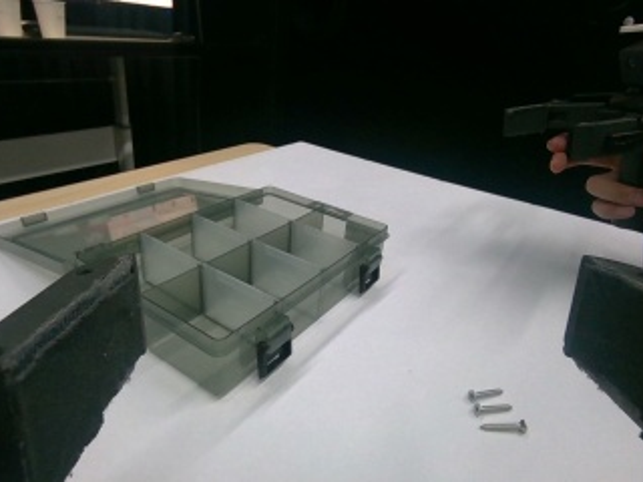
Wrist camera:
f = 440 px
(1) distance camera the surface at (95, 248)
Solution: 28.5 centimeters
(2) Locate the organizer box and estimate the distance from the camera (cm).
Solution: (211, 272), 27.4 centimeters
